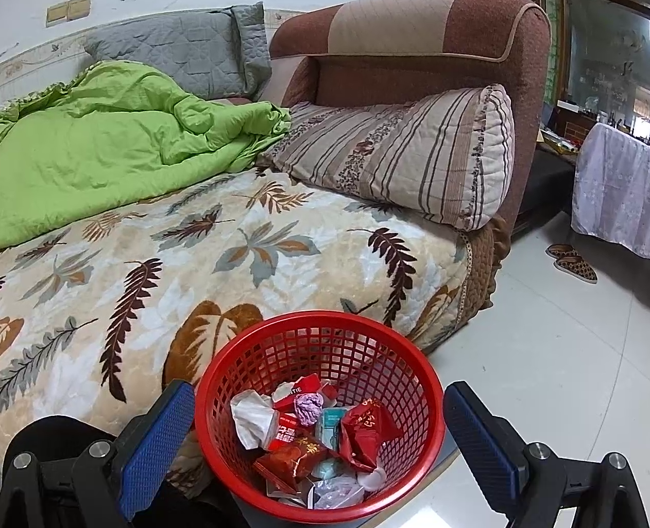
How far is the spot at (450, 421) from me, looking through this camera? 9.7 cm
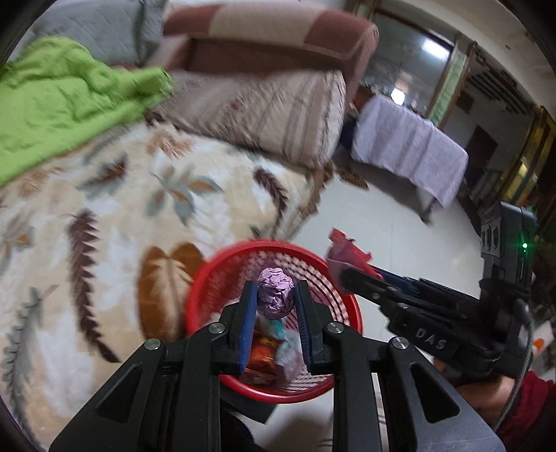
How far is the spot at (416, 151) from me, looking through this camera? 140.5 cm
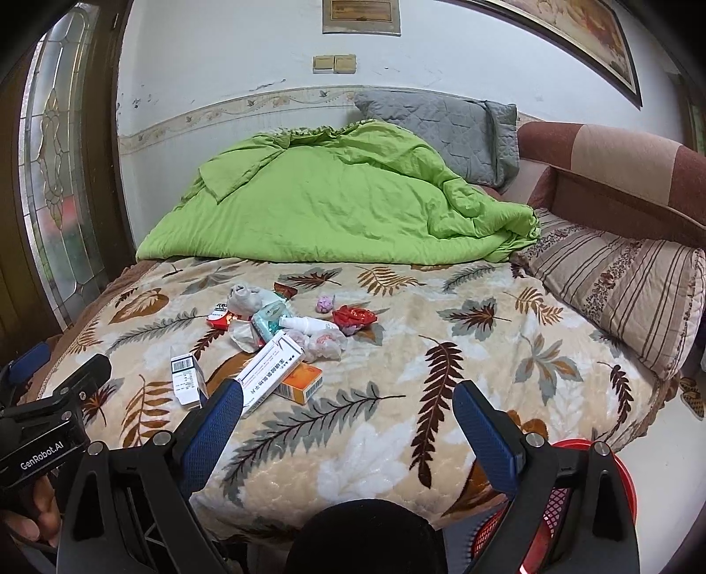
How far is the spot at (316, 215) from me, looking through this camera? 71.5 cm
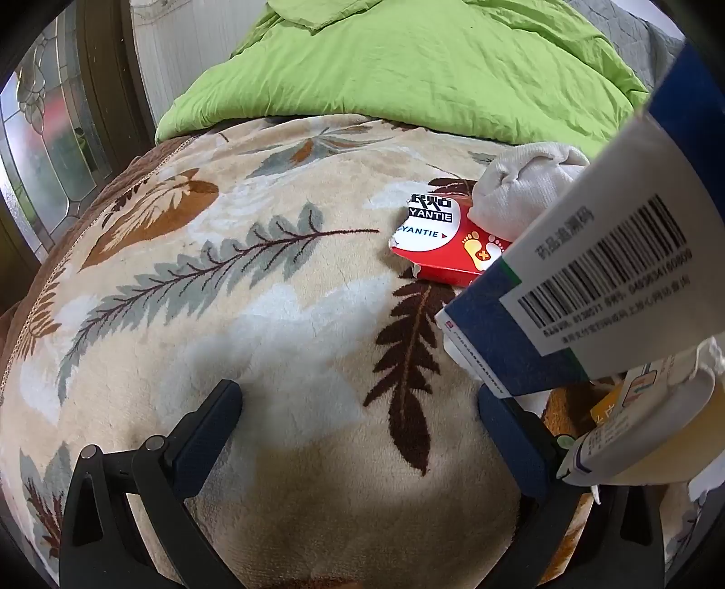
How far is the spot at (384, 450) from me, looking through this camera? 8.7 cm
